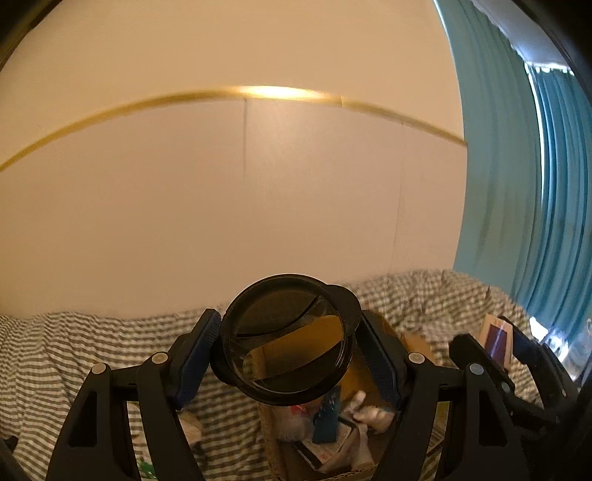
What is the Euclidean distance between point (353,117) and point (143,264)?
(A) 10 inches (B) 44 inches (C) 21 inches
(C)
What is the Euclidean distance between point (299,228) and point (220,83)?
(A) 2 inches (B) 3 inches (C) 13 inches (D) 7 inches
(C)
What is the Euclidean distance between point (220,177) and point (213,231)?
4 inches
does point (299,228) exceed 9 inches in distance from the camera
(A) No (B) Yes
(B)
Tell me if point (220,83) is beyond 21 inches from the camera.
(A) No (B) Yes
(A)
Estimate the camera's range to point (143,264).
(A) 16 inches (B) 9 inches
(A)
